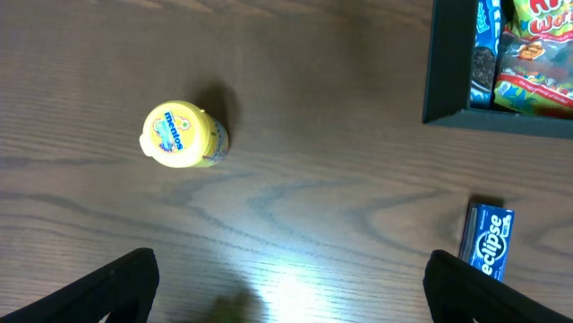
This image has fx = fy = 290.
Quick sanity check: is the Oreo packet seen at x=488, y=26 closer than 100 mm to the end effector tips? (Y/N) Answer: N
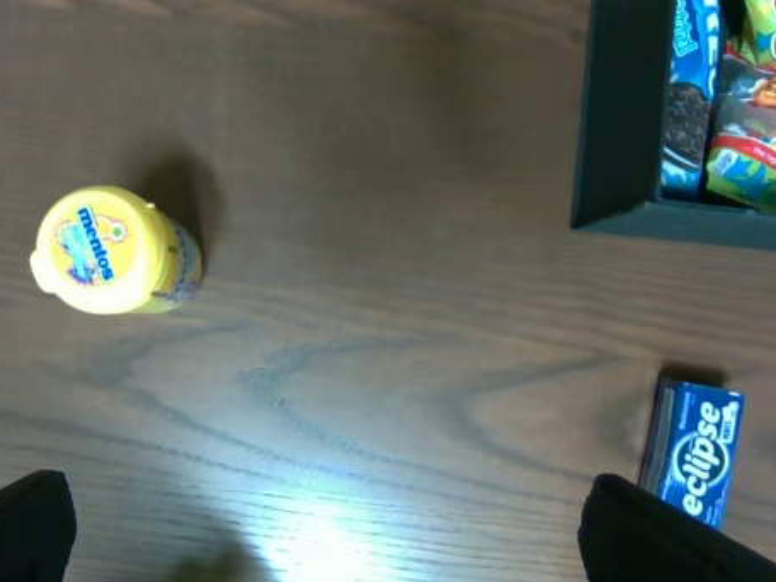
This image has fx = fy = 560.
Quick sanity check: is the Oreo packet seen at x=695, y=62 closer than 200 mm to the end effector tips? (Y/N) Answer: N
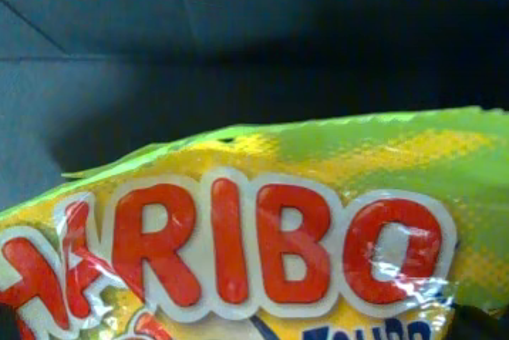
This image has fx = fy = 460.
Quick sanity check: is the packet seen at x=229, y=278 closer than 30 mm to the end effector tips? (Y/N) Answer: Y
